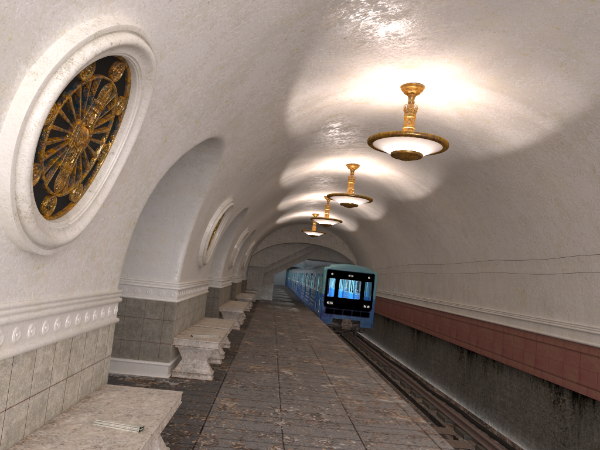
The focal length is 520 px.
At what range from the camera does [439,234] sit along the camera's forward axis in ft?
40.7

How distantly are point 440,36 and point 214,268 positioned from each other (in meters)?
8.92

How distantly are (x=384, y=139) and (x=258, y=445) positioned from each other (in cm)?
370

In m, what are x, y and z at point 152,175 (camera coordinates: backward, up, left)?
(-4.16, 0.40, 1.18)

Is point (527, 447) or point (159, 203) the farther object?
point (527, 447)

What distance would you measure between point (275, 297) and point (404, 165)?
2204 cm

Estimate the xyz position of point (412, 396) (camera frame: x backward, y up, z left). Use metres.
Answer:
(-12.14, -4.00, -2.63)

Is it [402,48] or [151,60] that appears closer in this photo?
[151,60]

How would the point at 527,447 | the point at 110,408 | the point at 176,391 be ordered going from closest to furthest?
the point at 110,408 < the point at 176,391 < the point at 527,447

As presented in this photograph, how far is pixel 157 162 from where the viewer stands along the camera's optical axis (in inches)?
161

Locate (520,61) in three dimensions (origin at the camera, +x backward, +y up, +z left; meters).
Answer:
(-5.35, 1.69, -2.26)

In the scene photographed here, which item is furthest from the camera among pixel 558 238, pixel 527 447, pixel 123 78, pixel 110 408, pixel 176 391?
pixel 527 447

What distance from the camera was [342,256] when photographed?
28.1m

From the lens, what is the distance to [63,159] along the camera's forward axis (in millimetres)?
2529

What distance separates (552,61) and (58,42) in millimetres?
4698

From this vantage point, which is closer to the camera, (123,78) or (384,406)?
(123,78)

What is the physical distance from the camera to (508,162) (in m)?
7.59

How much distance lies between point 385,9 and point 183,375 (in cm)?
504

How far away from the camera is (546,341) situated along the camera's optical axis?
26.6ft

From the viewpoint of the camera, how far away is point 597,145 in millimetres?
5797

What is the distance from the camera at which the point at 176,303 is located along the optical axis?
22.4 ft

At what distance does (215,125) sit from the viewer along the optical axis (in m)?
4.95

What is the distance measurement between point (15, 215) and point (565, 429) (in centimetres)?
796
